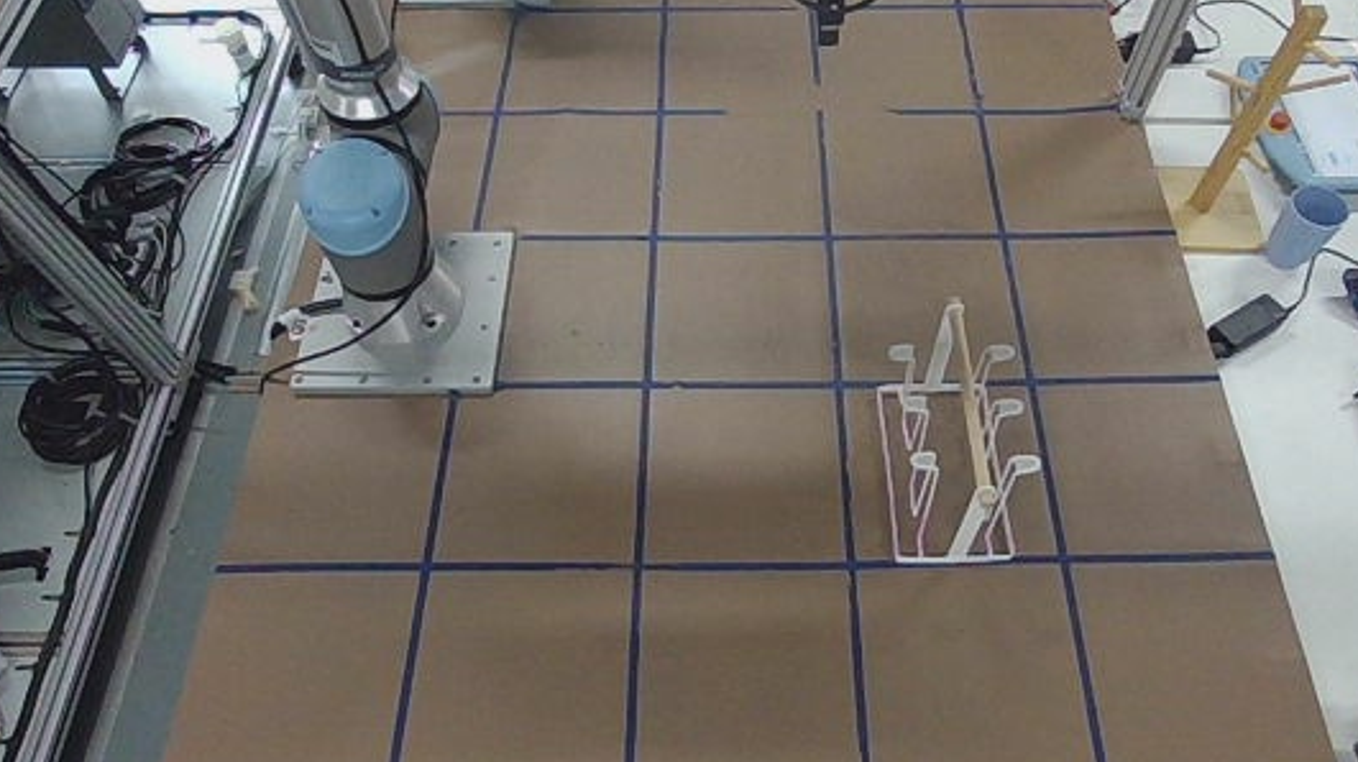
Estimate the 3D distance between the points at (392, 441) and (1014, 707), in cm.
77.9
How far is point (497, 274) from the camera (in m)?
1.255
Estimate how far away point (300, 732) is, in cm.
97.6
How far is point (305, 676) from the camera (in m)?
1.003
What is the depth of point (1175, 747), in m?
0.959
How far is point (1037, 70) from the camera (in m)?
1.463
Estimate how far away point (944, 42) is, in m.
1.498
